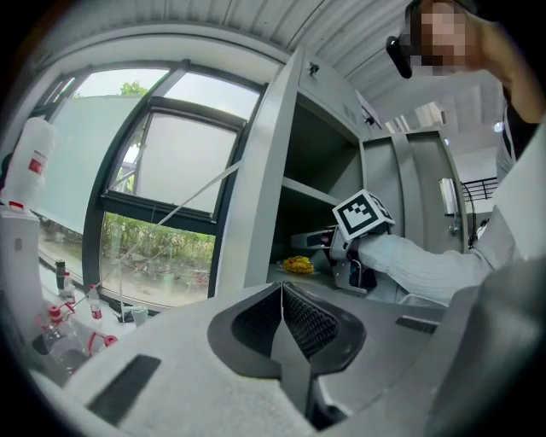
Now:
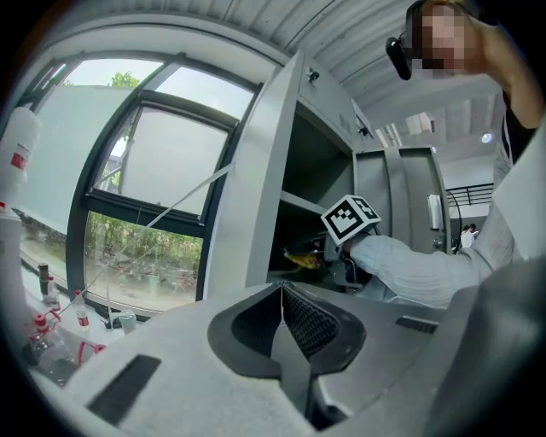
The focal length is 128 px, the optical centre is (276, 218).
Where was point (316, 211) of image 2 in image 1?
[328, 201]
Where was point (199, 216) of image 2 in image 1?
[211, 214]
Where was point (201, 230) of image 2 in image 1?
[214, 228]
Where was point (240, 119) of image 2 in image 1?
[247, 119]
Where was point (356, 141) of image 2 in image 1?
[362, 130]
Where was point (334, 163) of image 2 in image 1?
[342, 153]
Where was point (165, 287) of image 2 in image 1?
[179, 285]
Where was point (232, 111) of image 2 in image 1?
[239, 112]
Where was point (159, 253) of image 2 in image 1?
[174, 252]
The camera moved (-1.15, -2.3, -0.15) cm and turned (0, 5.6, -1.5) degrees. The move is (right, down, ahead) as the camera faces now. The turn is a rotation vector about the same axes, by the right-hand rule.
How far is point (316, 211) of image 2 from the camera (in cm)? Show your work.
Match in image 1: (328, 201)
Lens distortion: small
With the camera's turn undone = (328, 201) rotated by (0, -5.6, 1.5) degrees = (314, 203)
Shift in y = 203 - 211 = -8 px, too small to triangulate
Depth ≈ 31.4 cm
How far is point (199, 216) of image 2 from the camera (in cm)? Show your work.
Match in image 1: (211, 214)
Lens distortion: too large to triangulate
Depth ≈ 73.0 cm
